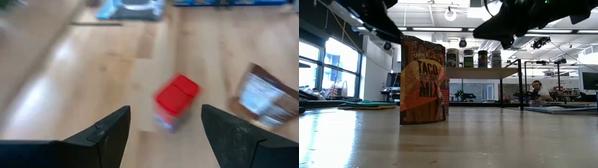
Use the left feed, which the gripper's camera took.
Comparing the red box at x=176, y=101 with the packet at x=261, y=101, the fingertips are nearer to the red box.
